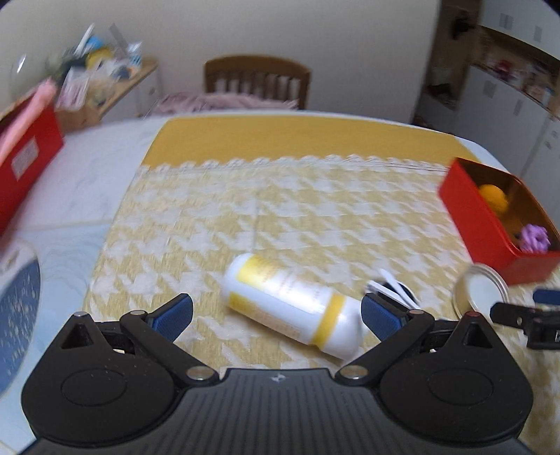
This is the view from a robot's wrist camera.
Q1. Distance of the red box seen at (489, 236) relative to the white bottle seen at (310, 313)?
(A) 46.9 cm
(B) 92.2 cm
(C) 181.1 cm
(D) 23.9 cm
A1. D

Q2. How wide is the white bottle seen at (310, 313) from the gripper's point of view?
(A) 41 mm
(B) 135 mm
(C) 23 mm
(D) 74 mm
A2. A

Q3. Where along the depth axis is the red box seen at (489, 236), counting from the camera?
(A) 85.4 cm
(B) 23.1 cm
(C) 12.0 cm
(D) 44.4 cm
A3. B

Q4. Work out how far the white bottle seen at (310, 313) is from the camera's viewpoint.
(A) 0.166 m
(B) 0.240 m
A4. A

